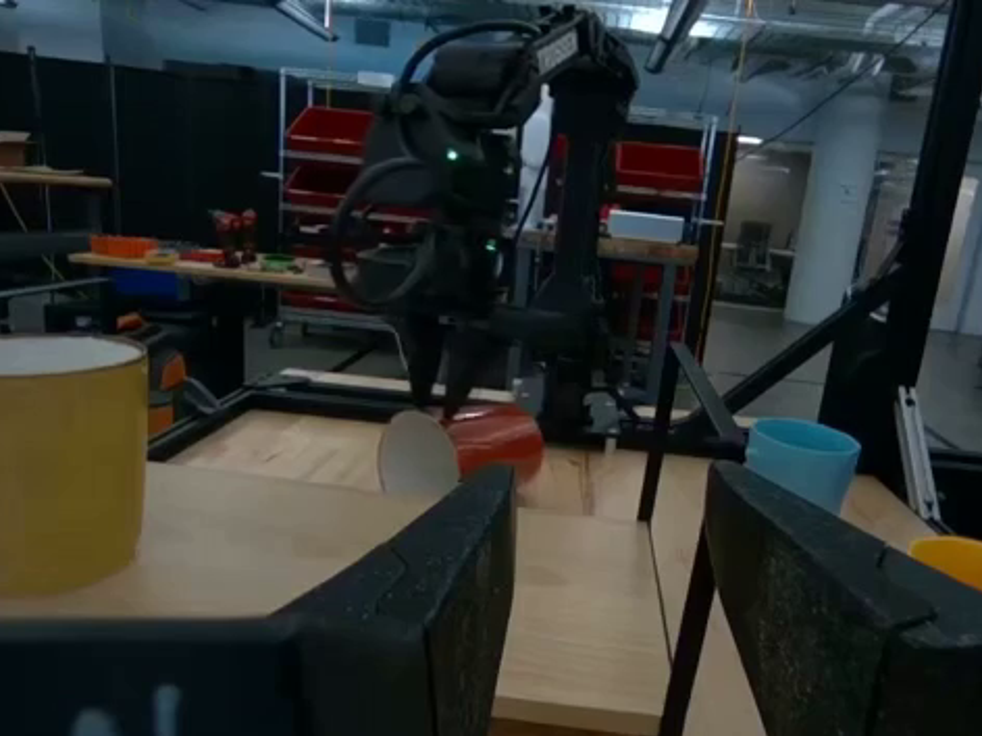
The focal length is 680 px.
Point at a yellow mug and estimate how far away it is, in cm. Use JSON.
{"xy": [28, 404], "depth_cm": 30.2}
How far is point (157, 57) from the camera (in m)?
4.387
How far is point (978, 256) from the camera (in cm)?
440.9
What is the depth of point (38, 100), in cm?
358.0
